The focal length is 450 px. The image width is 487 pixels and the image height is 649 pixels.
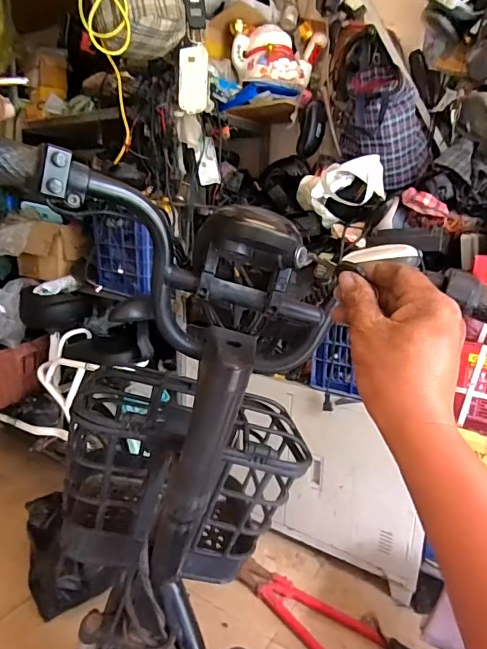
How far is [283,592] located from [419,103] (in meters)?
1.456

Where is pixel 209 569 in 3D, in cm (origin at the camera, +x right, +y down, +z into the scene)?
(-5.1, 36.6, 67.6)

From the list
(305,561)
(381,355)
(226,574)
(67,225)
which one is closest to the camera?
(381,355)

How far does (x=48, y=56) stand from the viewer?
5.505 ft

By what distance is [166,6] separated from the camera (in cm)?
109.6

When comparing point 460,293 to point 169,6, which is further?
point 169,6

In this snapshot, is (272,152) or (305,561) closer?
(305,561)

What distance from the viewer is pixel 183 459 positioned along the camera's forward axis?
18.65 inches

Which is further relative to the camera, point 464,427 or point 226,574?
point 464,427

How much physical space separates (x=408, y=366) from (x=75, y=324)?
1.568 m

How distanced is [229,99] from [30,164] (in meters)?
1.127

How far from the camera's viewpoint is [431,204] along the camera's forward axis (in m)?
1.098

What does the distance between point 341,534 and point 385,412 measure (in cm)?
113.0

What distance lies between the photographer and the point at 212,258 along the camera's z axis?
44.2 centimetres

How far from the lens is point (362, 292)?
0.357m

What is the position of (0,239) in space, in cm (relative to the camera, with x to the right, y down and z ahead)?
(-90.2, -31.7, 168.3)

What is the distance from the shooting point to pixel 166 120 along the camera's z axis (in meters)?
1.273

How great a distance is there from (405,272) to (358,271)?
1.57 inches

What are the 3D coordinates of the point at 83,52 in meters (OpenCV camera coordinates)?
(-0.680, -1.160, 1.928)

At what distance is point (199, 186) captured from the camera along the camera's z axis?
4.309 ft

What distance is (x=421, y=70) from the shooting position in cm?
134.6

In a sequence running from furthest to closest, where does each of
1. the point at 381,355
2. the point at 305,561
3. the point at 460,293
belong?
the point at 305,561, the point at 460,293, the point at 381,355

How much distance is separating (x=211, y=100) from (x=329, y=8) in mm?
535
